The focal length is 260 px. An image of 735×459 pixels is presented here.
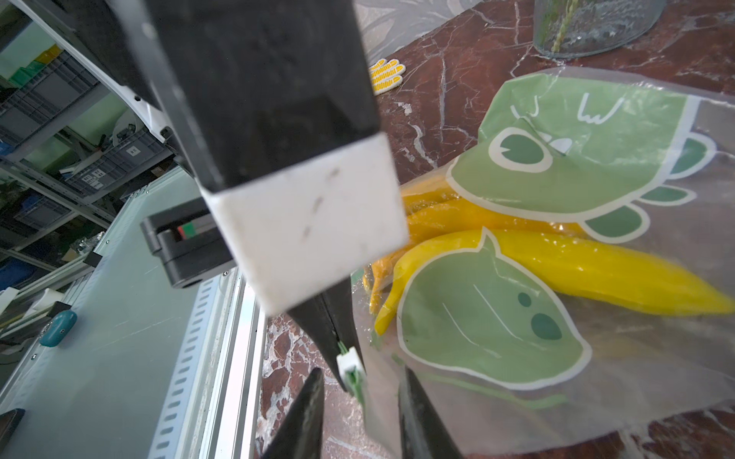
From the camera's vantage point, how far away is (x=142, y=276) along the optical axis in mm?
469

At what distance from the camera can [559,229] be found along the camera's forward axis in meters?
0.17

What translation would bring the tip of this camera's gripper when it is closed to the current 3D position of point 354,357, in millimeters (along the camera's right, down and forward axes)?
(-3, 4, 26)

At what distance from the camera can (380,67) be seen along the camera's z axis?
520 mm

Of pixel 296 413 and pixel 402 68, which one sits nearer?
pixel 296 413

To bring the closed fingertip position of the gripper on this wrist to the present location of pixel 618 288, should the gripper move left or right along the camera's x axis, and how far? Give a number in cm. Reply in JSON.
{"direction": "right", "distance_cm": 14.1}

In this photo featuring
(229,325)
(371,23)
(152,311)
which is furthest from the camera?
(371,23)

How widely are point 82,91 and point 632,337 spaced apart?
246.8 centimetres

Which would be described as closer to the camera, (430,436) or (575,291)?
(430,436)

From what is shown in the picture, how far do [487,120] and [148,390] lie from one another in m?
0.46

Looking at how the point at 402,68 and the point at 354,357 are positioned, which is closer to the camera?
the point at 354,357

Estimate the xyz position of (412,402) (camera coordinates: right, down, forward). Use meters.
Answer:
(0.015, 0.046, 0.075)

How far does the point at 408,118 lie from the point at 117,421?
20.62 inches

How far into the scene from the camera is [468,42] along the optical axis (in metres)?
0.44

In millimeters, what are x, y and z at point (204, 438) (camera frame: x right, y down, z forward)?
(-147, 183, 244)

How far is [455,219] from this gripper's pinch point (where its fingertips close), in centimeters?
13.8

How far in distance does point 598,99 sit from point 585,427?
20.9 cm

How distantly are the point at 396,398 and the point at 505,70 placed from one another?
15.85 inches

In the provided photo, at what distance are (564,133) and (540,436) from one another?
0.20m

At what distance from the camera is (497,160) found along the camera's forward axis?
191 millimetres

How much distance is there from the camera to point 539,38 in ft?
1.10

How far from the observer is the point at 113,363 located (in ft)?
1.20

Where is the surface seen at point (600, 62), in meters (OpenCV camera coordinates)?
(0.275, -0.179, 0.294)

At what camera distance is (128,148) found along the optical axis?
1.86 metres

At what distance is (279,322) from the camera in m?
0.28

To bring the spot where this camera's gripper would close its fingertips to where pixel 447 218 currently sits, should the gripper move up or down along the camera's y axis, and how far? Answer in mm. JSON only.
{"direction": "up", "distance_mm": 60}

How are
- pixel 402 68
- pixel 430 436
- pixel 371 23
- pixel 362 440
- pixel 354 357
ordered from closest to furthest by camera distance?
pixel 430 436, pixel 354 357, pixel 362 440, pixel 402 68, pixel 371 23
